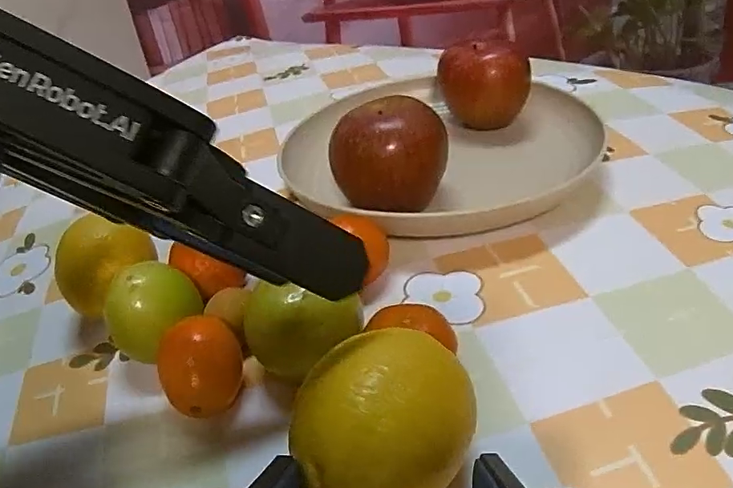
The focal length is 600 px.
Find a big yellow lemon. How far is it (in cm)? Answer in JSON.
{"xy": [385, 412], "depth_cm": 14.0}
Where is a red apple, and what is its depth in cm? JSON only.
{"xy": [390, 148], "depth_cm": 27.7}
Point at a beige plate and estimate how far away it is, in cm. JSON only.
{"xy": [505, 177], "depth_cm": 33.2}
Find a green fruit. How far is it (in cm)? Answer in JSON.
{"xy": [149, 296], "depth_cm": 24.0}
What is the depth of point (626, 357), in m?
0.226
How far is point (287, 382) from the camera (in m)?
0.242
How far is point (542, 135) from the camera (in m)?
0.364
